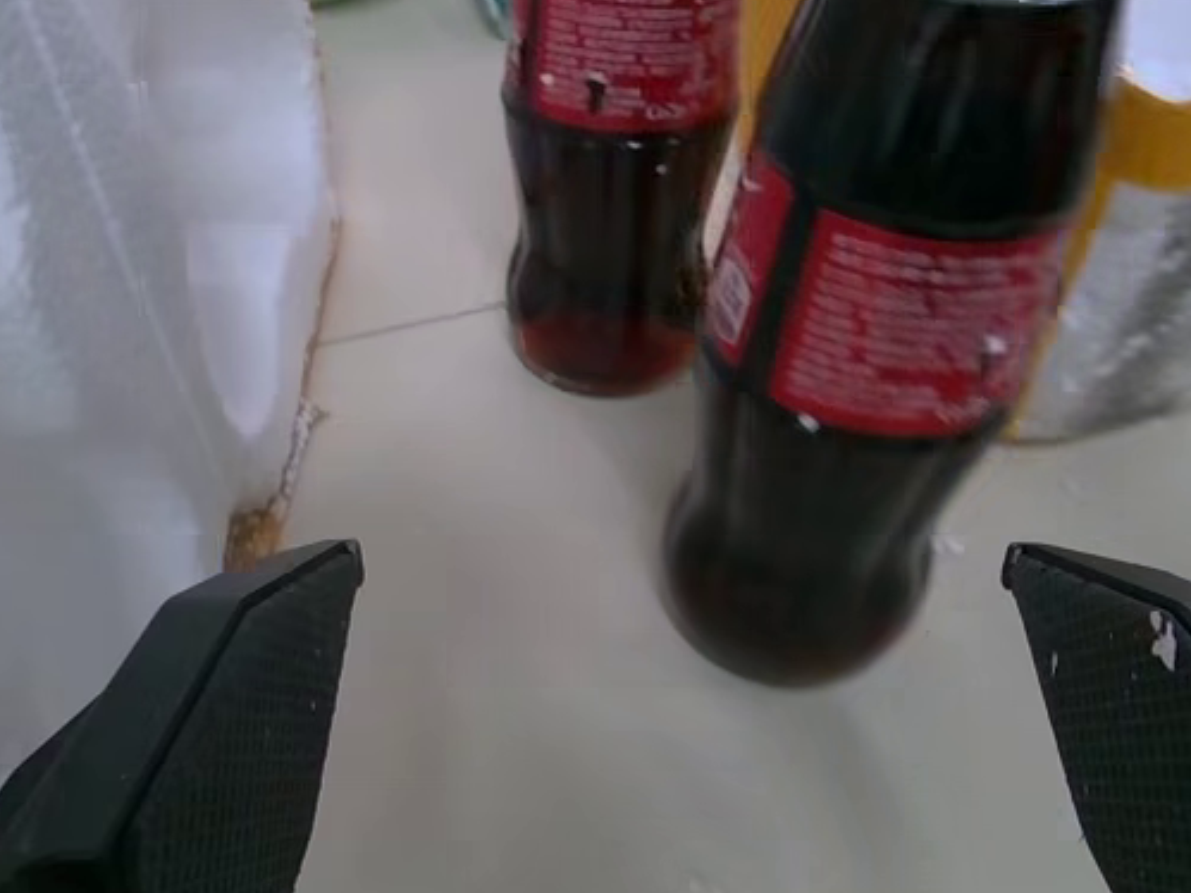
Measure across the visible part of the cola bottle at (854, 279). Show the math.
Actual span: about 5.2 cm
Opposite edges: (723, 246), (1045, 328)
Span in pixels = sqrt((1045 - 723)^2 + (328 - 246)^2) = 332 px
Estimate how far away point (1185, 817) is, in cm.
7.3
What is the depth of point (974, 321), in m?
0.138
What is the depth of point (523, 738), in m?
0.195
